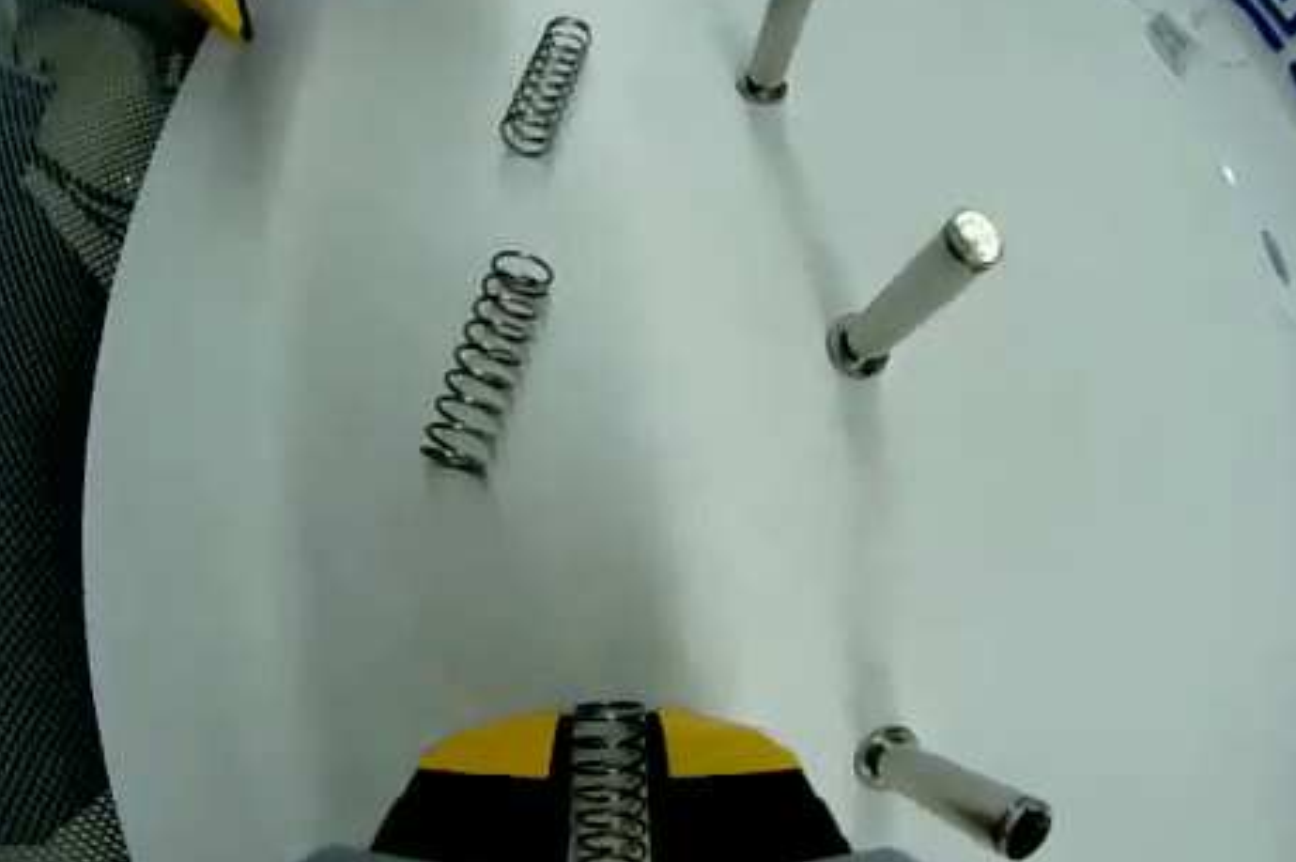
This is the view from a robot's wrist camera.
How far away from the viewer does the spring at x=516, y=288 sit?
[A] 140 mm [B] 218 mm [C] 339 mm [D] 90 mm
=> [A] 140 mm
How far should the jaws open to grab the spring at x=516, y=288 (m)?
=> 0.017 m.
